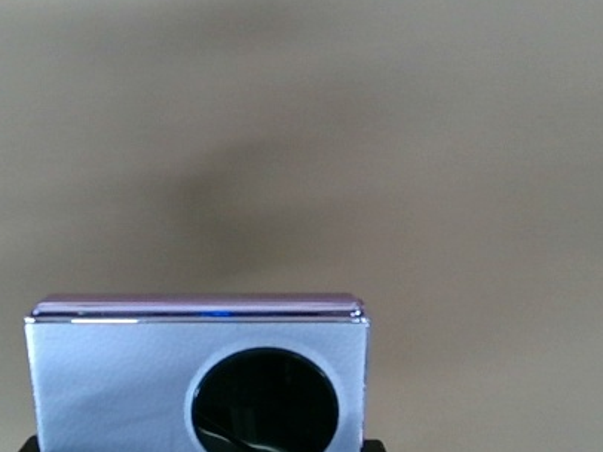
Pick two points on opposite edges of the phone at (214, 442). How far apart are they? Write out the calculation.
True size ~ 7.4 cm
Endpoints: (39, 442), (361, 442)
Apparent size = 361 - 39 = 322 px
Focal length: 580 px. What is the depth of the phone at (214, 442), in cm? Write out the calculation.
Depth = focal length * true size / apparent size = 580 * 7.4 / 322 = 13.3 cm
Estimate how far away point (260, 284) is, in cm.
34.6
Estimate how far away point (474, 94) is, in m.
0.294
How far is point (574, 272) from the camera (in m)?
0.345
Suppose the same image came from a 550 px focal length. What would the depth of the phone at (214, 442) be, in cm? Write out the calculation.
Depth = focal length * true size / apparent size = 550 * 7.4 / 322 = 12.6 cm
